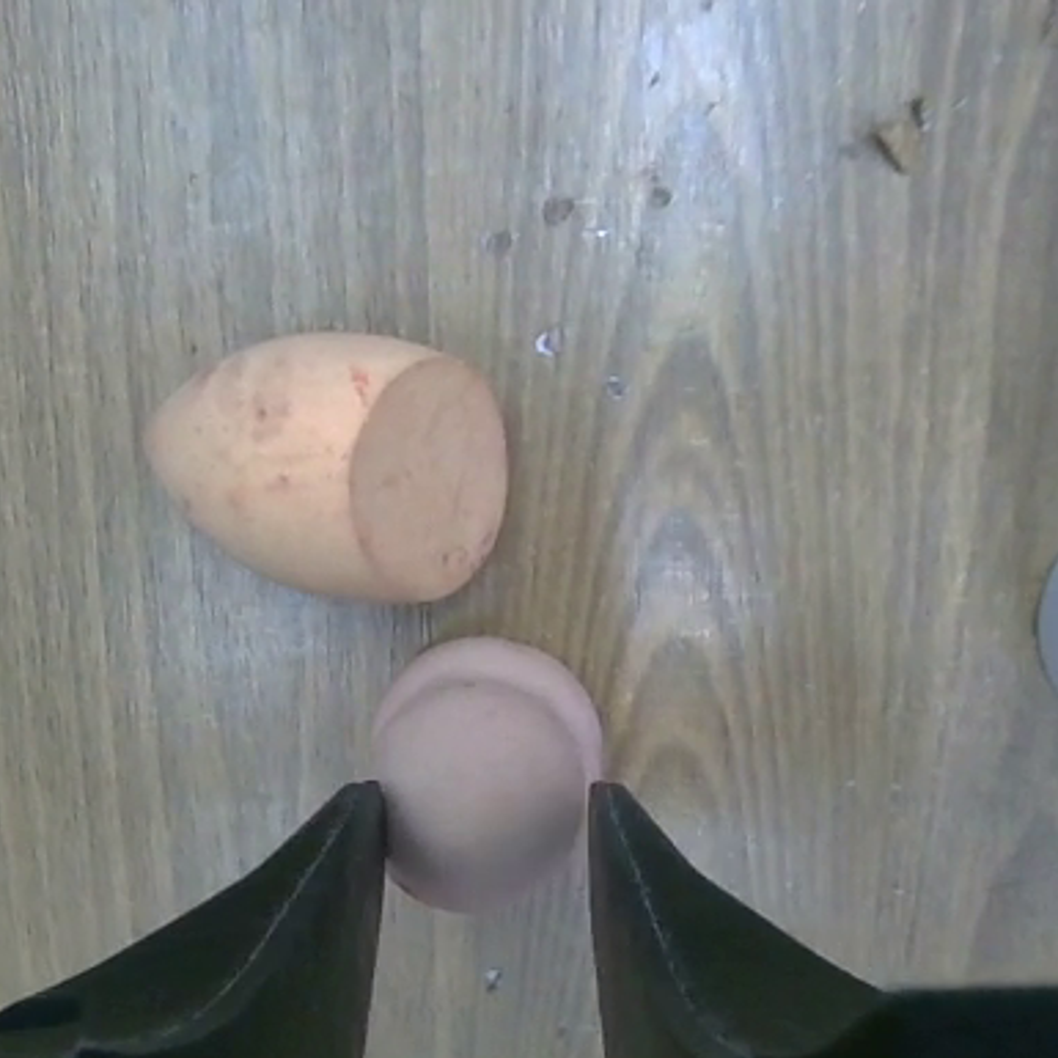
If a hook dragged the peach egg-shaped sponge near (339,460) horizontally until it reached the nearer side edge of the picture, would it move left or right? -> left
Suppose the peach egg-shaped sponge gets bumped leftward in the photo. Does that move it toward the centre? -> no
